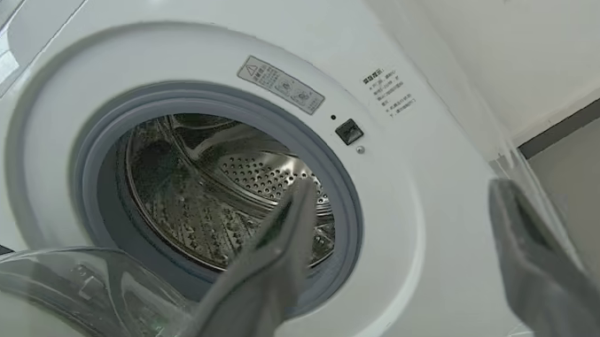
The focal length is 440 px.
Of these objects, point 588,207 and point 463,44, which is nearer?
point 588,207

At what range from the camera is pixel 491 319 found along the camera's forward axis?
20.45 inches

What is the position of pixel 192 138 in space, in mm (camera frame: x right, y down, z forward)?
(-207, -61, 934)

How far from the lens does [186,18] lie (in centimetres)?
42.1

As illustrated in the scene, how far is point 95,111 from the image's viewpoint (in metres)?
0.512

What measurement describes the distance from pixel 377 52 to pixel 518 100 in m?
0.701

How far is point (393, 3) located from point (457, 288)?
345mm

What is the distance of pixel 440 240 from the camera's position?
47.6cm

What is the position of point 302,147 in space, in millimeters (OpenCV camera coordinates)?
(3, -23, 475)

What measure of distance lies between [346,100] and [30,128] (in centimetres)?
34.7

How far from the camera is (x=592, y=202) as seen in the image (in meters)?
0.756

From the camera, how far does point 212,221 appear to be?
88.4 centimetres

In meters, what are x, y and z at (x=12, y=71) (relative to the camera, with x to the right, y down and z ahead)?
(-0.282, -0.098, 0.498)

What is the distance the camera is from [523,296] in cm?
8.0

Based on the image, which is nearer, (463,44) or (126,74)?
(126,74)

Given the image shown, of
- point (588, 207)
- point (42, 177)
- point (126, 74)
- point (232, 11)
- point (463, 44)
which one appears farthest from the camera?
point (463, 44)

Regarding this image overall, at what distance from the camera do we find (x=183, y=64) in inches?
18.20

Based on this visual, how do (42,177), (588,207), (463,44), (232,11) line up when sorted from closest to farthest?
1. (232,11)
2. (42,177)
3. (588,207)
4. (463,44)

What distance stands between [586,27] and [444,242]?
68.9 cm

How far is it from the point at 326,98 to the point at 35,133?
1.072ft

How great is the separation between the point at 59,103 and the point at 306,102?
0.259 metres

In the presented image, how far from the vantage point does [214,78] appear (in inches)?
18.26

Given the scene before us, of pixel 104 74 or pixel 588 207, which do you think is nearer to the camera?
pixel 104 74
